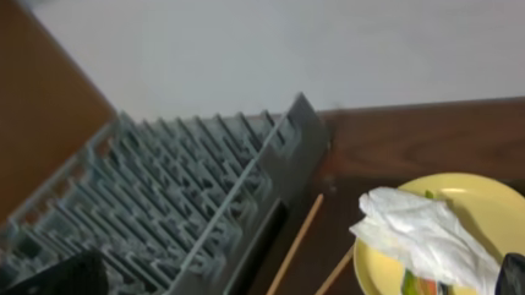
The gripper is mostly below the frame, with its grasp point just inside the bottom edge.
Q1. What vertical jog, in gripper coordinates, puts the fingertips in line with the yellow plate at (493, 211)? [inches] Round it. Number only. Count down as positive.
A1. +6

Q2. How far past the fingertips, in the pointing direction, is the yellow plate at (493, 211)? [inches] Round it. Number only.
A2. 11

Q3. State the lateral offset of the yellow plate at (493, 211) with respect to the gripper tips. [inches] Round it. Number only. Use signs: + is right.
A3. +8

